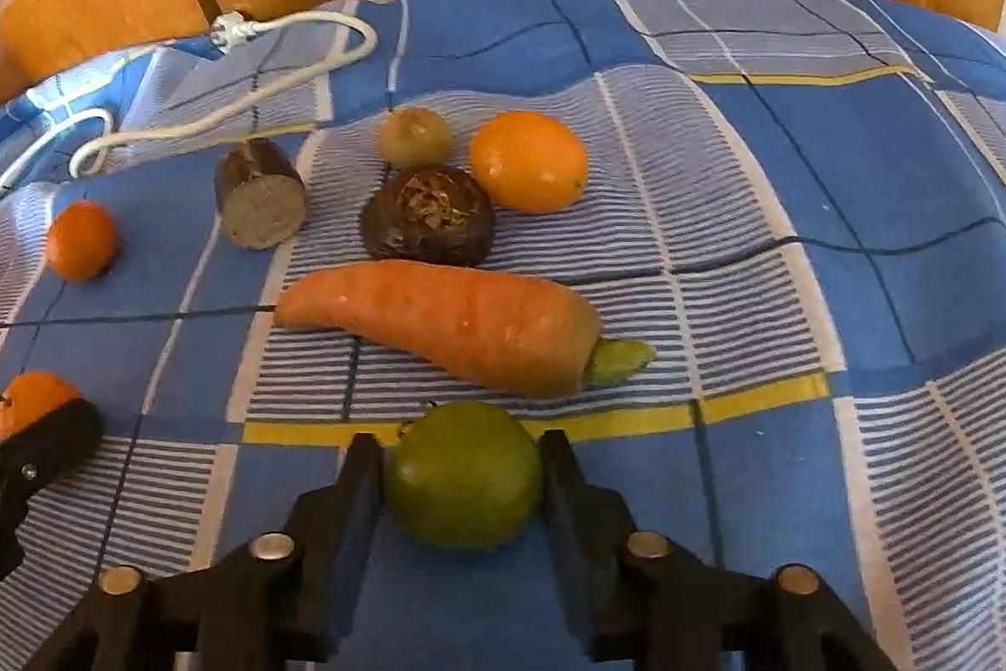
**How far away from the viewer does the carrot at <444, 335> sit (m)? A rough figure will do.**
0.12m

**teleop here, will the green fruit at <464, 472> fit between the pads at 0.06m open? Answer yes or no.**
yes

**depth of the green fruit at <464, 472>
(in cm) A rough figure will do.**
10cm

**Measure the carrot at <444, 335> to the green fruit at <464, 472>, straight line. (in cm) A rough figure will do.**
4cm

